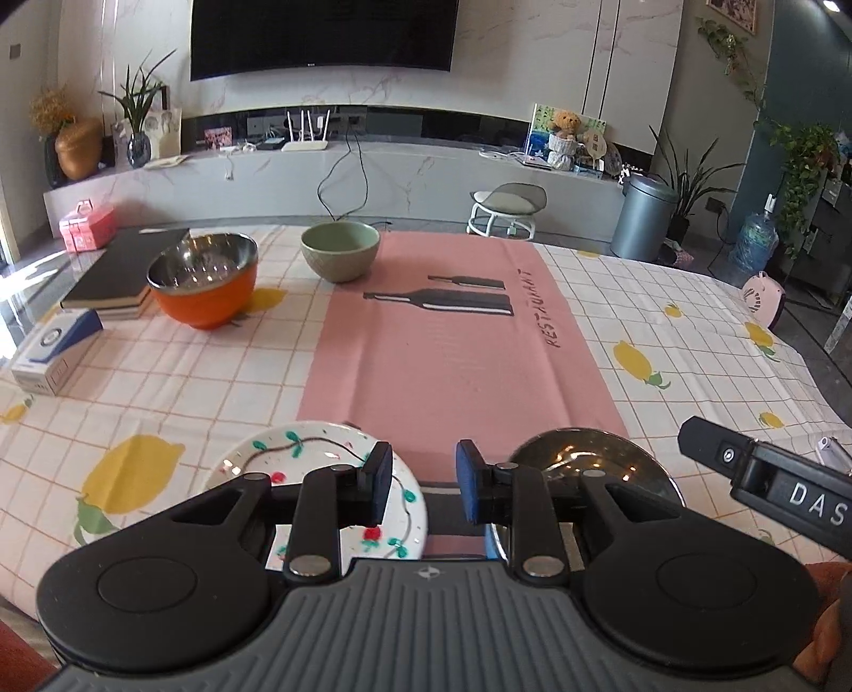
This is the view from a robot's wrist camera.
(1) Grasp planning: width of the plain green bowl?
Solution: 88 millimetres.
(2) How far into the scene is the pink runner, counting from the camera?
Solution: 390 millimetres.
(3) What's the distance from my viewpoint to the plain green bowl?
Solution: 427 millimetres.
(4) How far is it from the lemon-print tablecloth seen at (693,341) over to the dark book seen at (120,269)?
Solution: 796 millimetres.
